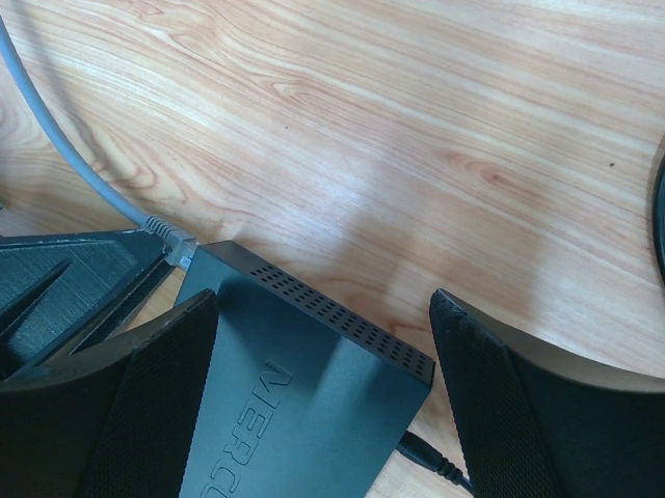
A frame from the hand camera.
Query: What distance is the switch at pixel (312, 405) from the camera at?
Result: Around 14.1 centimetres.
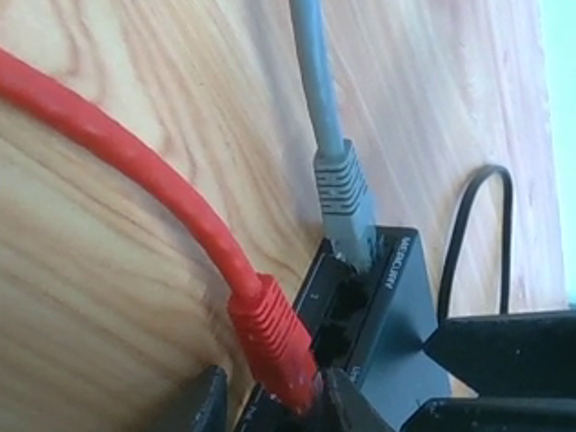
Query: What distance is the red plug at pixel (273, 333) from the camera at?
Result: Around 14.1 centimetres.
